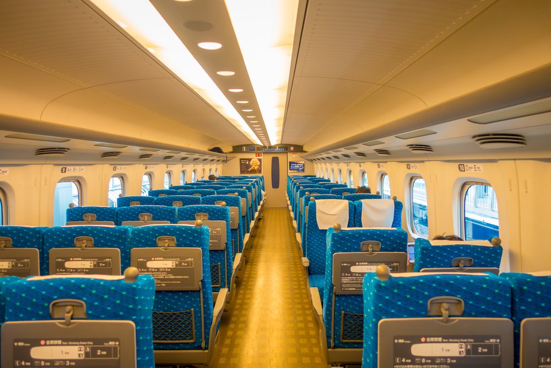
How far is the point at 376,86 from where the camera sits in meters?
4.64

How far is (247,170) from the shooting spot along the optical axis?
2272 centimetres

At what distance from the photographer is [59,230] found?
3.04 metres

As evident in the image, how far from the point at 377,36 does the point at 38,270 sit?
3.49m

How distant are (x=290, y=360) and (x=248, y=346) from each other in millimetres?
617

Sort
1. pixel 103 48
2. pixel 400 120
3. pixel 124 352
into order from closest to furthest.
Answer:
pixel 124 352, pixel 103 48, pixel 400 120

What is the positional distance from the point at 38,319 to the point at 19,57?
2.66 meters

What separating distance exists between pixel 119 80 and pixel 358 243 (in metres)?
3.47

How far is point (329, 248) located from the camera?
3.23m

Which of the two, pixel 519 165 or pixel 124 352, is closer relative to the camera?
pixel 124 352

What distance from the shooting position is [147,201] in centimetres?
629

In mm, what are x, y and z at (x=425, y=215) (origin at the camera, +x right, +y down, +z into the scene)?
(3470, 728, 8250)

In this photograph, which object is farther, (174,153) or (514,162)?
(174,153)

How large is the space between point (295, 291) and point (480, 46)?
502 centimetres

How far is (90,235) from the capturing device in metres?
3.05

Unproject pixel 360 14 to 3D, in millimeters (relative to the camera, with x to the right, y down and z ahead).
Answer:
(611, -1214, 2553)

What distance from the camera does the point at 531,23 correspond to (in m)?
2.22

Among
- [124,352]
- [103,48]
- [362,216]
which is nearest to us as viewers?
[124,352]

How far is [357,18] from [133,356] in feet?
8.44

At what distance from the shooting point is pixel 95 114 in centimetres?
565

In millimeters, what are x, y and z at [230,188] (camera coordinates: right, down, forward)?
(-1173, 115, 9289)

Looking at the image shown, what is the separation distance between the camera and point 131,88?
4.94 meters

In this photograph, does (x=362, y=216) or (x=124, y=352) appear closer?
(x=124, y=352)
